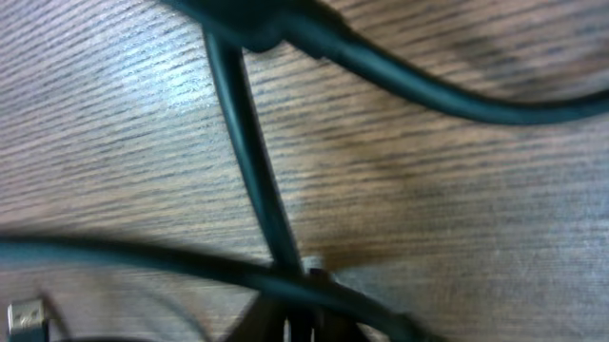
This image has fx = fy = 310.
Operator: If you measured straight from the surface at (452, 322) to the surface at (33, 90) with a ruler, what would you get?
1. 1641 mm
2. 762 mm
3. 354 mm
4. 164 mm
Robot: 4
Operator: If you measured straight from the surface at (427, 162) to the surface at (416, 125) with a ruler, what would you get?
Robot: 11 mm
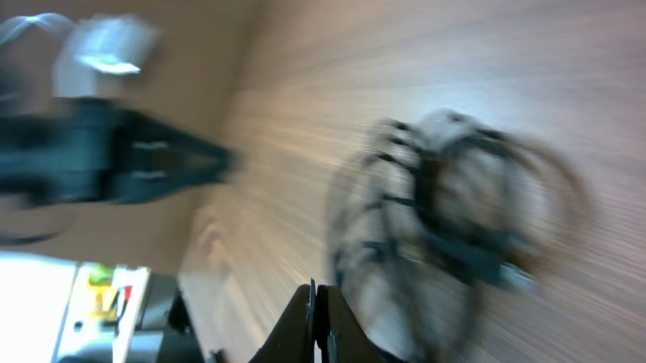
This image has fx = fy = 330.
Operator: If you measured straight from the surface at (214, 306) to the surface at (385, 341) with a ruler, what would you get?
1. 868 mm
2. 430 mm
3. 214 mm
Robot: 2
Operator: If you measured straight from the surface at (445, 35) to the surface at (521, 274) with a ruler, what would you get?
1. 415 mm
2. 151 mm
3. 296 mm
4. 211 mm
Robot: 4
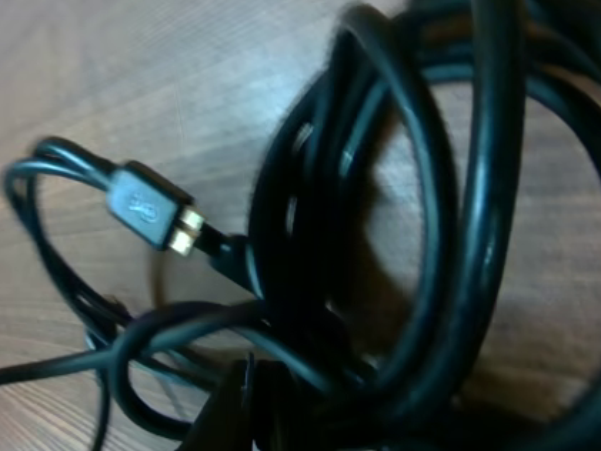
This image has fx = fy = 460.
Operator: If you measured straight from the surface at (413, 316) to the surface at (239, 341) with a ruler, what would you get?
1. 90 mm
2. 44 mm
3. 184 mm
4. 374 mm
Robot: 1
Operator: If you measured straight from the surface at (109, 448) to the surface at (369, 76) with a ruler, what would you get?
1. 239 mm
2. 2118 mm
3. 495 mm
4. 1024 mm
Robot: 1
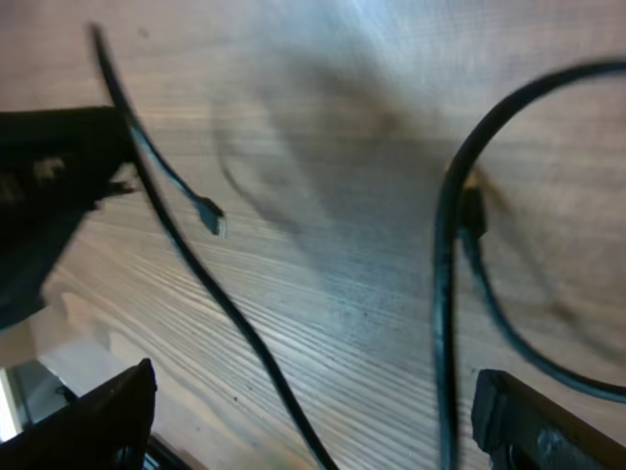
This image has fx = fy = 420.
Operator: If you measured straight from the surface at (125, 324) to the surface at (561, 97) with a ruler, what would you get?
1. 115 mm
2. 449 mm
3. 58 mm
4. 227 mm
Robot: 2
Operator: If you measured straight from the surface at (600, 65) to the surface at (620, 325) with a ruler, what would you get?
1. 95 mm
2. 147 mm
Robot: 1
